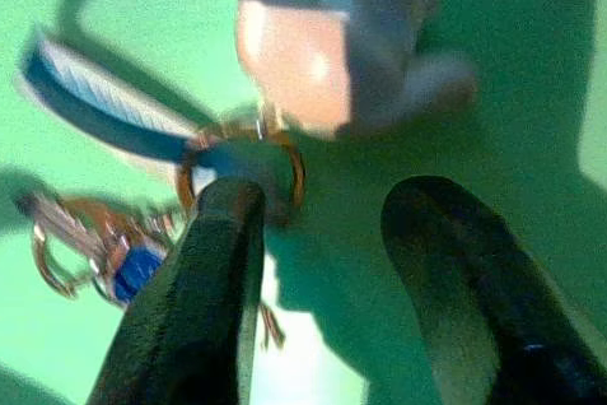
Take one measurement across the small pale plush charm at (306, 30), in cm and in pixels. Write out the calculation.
Real size ≈ 3.9 cm
Edges: (237, 37), (425, 20)
Size in the image = √((425 - 237)² + (37 - 20)²) = 189 px
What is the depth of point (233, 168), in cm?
11.4
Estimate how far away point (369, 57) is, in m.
0.090
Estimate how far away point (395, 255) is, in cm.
9.9
